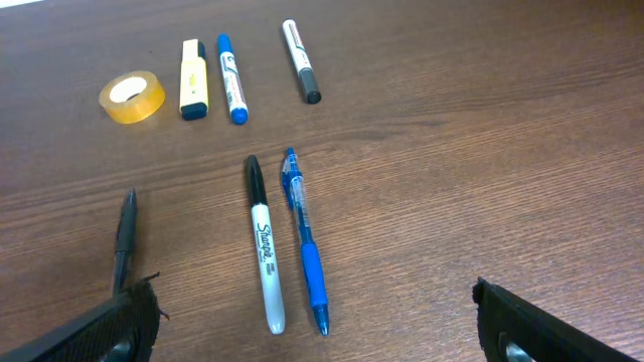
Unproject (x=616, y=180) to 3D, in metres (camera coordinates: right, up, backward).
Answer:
(0.221, -0.001, -0.240)

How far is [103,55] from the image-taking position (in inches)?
15.14

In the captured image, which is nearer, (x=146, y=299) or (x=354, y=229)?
(x=146, y=299)

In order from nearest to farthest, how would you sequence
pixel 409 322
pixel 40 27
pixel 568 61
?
pixel 409 322, pixel 568 61, pixel 40 27

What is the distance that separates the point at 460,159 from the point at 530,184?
0.05 metres

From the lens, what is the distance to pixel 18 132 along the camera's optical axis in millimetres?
315

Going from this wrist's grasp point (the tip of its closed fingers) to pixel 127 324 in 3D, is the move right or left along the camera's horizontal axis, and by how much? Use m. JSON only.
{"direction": "left", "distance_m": 0.047}

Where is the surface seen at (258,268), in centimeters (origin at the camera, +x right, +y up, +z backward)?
(-4.1, -6.0, -21.8)

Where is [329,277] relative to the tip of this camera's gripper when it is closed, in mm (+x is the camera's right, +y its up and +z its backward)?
(7, -28, -117)

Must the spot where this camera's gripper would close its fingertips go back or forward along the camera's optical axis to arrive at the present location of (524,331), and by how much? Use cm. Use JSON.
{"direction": "back", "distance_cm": 2.2}

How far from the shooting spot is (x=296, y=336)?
192mm

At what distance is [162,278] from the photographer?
0.716 ft

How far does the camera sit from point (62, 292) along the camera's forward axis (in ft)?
0.71

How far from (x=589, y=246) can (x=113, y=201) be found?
1.133 ft

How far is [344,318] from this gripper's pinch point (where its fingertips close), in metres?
0.11

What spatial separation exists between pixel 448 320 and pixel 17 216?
12.82 inches

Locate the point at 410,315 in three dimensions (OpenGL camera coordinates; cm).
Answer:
(5.4, -8.1, -19.5)

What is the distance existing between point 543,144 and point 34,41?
586 millimetres

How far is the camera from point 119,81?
1.055 feet

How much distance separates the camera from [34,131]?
31.4cm

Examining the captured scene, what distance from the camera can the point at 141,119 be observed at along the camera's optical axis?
312 millimetres

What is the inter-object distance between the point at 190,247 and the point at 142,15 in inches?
14.60

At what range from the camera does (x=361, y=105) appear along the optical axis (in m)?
0.30

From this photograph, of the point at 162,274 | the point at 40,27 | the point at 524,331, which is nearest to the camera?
the point at 524,331

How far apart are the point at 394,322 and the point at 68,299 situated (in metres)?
0.21

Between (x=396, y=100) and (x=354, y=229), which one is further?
(x=396, y=100)
